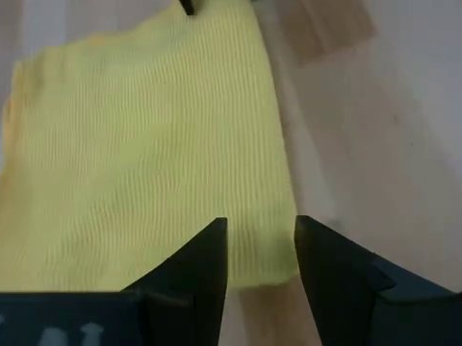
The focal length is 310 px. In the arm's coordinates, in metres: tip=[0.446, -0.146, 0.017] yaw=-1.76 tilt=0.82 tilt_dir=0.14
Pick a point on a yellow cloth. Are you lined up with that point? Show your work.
Yellow cloth: at (145, 154)
Going straight down, the gripper lands at: (267, 237)
Offset right in the image ≈ -0.055 m
Offset up in the image ≈ 0.041 m
Image right, in the arm's axes = (cos(yaw), sin(yaw)) = (cos(-1.76), sin(-1.76)) = (-0.188, -0.982)
Image up, in the arm's axes = (-sin(yaw), cos(yaw)) = (0.982, -0.188)
Move = offset right · image right + offset up · image up = -0.055 · (-0.188, -0.982) + 0.041 · (0.982, -0.188) = (0.051, 0.046) m
Target = tip + move = (0.446, -0.146) + (0.051, 0.046) = (0.497, -0.100) m
Distance to move = √(0.051² + 0.046²) = 0.069 m
Lined up (within 0.02 m)? 0.069 ≥ 0.02, so no
